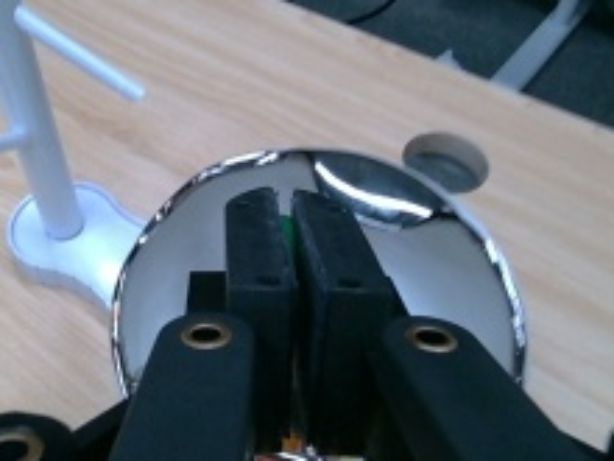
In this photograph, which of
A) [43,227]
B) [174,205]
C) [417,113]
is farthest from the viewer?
[417,113]

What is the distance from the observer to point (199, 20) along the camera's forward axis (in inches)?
17.14

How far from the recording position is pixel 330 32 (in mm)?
436

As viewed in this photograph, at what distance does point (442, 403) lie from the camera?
6.4 cm

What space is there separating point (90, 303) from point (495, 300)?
7.48 inches

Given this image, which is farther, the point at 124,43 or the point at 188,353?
the point at 124,43

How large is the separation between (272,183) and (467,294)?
0.075 metres

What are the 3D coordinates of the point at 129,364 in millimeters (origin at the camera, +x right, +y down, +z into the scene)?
(-58, 44, 192)

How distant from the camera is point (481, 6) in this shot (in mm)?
1592

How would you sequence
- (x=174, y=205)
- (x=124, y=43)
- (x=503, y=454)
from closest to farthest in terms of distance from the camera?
(x=503, y=454) → (x=174, y=205) → (x=124, y=43)

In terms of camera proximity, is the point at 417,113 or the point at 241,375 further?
the point at 417,113

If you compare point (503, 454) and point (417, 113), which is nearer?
point (503, 454)

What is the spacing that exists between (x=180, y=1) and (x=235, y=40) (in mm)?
66

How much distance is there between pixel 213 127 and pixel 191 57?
0.234ft

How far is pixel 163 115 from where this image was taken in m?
0.375

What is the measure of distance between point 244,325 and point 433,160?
309 millimetres

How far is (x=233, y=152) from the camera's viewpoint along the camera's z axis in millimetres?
359

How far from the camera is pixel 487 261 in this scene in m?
0.195

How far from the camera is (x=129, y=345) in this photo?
0.640 ft

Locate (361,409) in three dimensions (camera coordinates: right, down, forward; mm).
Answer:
(7, 24, 83)

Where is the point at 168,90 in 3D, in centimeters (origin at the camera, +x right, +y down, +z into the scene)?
(-9.1, -9.1, 38.8)

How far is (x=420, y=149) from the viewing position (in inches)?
14.68

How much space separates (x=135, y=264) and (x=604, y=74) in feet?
4.948
